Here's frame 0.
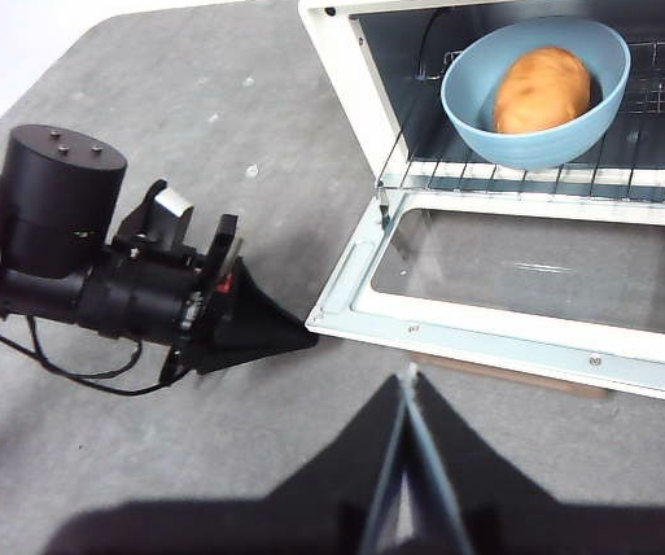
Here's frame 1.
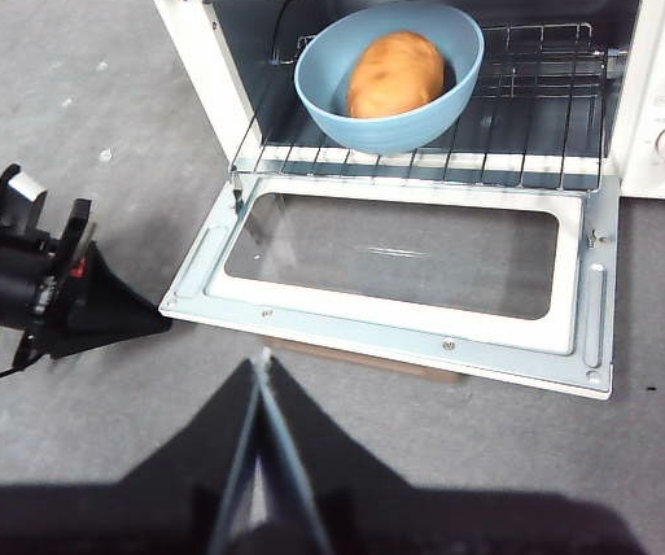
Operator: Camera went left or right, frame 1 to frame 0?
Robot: left
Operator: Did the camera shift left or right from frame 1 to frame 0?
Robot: left
